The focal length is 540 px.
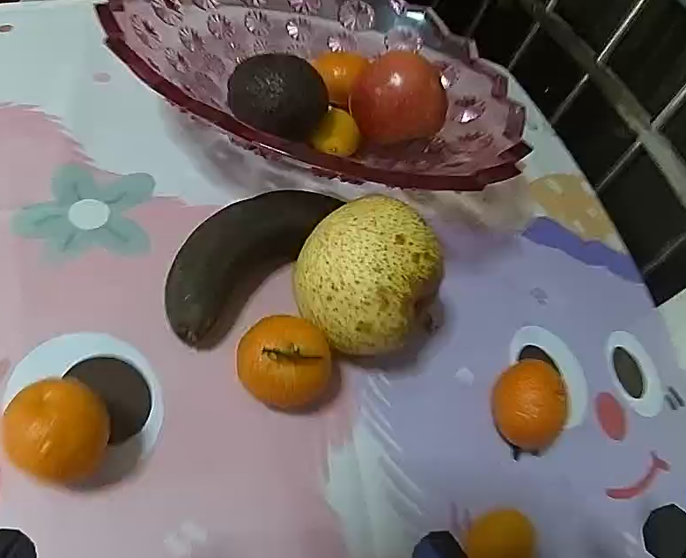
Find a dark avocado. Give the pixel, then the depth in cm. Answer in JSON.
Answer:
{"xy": [276, 95], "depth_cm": 28.8}

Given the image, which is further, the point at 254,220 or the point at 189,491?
the point at 254,220

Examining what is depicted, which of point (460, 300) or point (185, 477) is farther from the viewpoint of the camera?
point (460, 300)

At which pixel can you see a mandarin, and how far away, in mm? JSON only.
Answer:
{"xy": [284, 360], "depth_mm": 213}

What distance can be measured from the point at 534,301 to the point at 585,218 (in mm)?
151

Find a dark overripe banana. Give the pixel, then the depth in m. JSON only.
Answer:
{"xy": [239, 260], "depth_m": 0.244}

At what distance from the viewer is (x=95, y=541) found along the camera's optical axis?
0.171 m

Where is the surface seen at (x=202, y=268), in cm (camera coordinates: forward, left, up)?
(23.4, 6.1, 0.5)

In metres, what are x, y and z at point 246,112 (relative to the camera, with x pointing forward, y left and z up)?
(0.293, 0.050, 0.094)

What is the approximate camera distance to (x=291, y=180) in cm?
32.3

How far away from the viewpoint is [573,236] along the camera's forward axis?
0.419m

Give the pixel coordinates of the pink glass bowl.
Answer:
(220, 7)

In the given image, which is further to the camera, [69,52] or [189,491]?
[69,52]

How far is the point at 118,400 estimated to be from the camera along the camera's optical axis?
0.678 feet

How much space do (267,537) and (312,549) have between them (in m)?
0.020

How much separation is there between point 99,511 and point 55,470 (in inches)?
1.20

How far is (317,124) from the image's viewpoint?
1.016 feet

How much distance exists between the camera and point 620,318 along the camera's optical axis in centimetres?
38.7

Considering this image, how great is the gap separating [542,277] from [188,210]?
0.240 m

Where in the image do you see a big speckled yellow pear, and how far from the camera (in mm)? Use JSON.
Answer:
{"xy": [367, 275], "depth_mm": 220}

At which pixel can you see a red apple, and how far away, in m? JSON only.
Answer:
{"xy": [399, 95], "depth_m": 0.312}

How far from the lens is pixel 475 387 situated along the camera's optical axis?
0.285 metres

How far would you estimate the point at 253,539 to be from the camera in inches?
7.70
